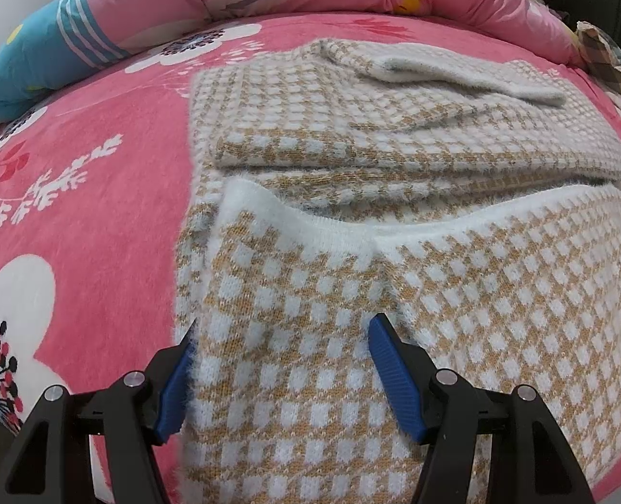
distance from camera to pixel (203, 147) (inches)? 6.3 in.
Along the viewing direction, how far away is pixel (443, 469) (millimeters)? 46 mm.
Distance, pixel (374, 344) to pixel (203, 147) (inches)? 5.6 in.
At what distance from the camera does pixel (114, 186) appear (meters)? 0.178 m.
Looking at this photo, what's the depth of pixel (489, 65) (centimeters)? 21.3 cm.
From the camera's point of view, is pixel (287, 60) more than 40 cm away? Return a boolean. False
